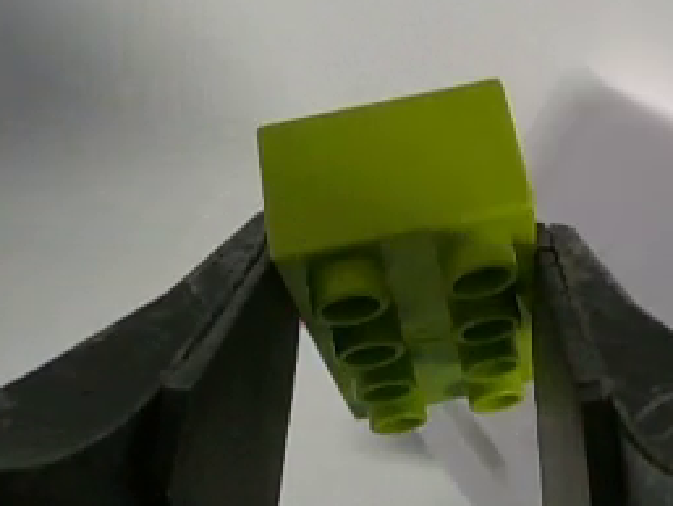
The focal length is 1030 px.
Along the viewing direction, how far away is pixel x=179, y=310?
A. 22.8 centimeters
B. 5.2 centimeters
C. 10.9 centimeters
C. 10.9 centimeters
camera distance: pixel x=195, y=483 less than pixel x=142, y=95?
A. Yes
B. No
A. Yes
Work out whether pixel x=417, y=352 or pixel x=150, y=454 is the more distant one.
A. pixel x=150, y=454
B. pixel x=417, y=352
B. pixel x=417, y=352
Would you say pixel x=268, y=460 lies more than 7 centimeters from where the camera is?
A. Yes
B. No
A. Yes
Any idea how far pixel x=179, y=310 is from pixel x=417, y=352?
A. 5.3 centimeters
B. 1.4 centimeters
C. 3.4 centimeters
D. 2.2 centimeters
A. 5.3 centimeters
